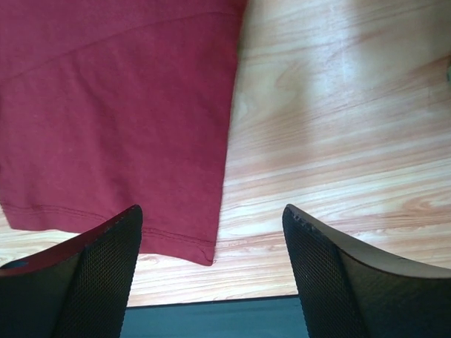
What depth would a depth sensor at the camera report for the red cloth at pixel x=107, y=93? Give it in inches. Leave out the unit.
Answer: 7.2
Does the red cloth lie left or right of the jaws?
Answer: left
